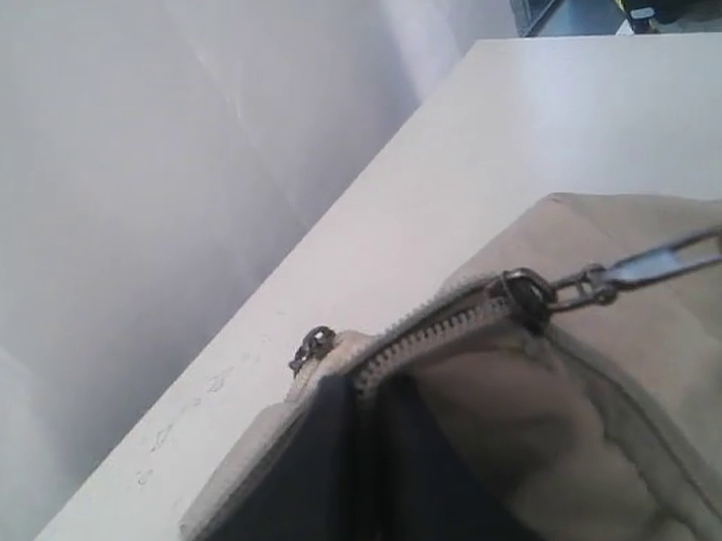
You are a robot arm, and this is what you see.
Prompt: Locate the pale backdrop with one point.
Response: (x=129, y=158)

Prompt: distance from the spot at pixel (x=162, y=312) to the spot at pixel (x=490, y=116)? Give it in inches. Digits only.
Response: 13.2

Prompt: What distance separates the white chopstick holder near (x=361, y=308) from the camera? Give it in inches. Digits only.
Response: not in this picture

